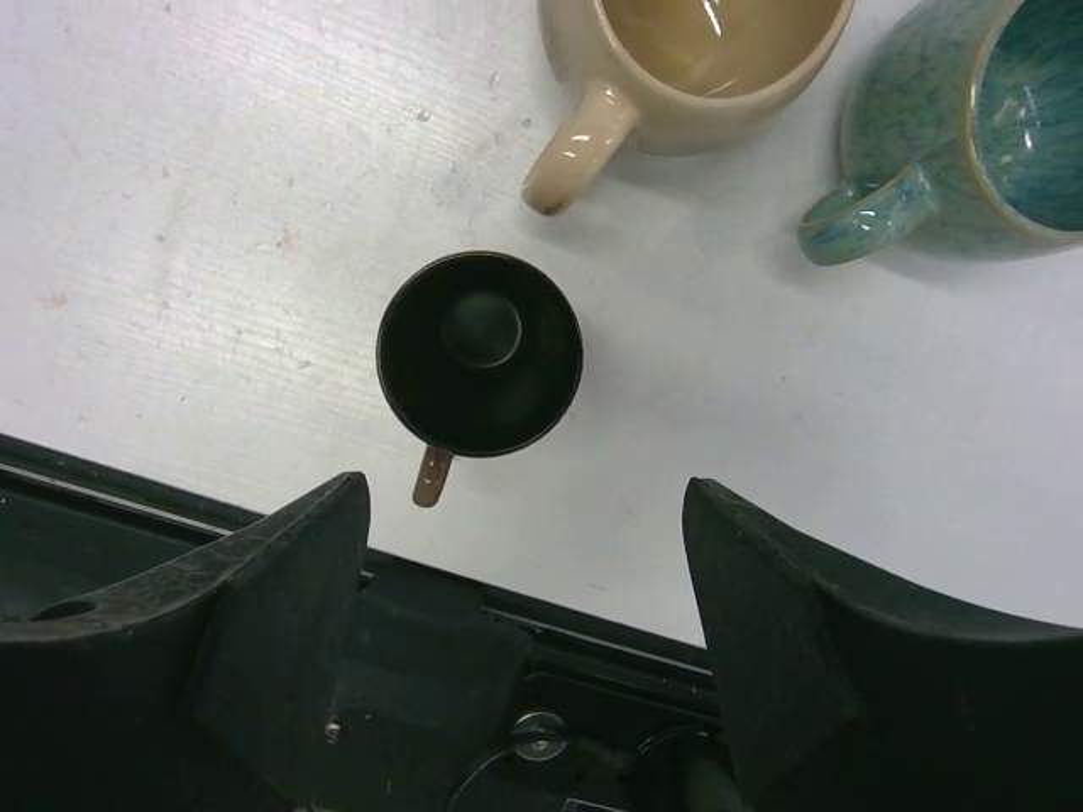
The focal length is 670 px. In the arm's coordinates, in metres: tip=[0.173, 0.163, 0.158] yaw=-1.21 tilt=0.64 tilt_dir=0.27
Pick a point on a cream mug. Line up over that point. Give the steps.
Cream mug: pixel (660, 51)
Spot straight below the gripper: (508, 375)
Gap right in the picture ≈ 0.064 m
Gap up in the picture ≈ 0.132 m
Picture right, in the arm's axes = (cos(yaw), sin(yaw)) = (cos(-1.21), sin(-1.21)) = (0.353, -0.936)
Picture up, in the arm's axes = (-sin(yaw), cos(yaw)) = (0.936, 0.353)
Move = gap right × picture right + gap up × picture up = 0.064 × (0.353, -0.936) + 0.132 × (0.936, 0.353) = (0.146, -0.013) m
New position = tip + move = (0.173, 0.163) + (0.146, -0.013) = (0.319, 0.150) m
Length of the move = √(0.146² + (-0.013)²) = 0.147 m
Already lined up (within 0.02 m)? 0.147 ≥ 0.02, so no
